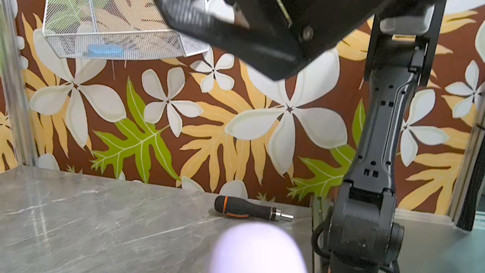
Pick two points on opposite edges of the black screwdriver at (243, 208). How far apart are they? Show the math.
Physical size ≈ 13.8 cm
Edge pixels: (214, 205), (285, 213)
Size in pixels = sqrt((285 - 214)^2 + (213 - 205)^2) = 71 px
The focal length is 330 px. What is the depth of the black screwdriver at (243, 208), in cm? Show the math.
Distance from the camera = focal length * physical size / size in pixels = 330 * 13.8 / 71 = 64.1 cm
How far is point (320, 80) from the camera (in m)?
0.648
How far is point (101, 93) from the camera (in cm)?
76.1
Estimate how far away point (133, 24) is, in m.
0.688
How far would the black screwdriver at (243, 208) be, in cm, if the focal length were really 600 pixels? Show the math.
Distance from the camera = focal length * physical size / size in pixels = 600 * 13.8 / 71 = 116.6 cm
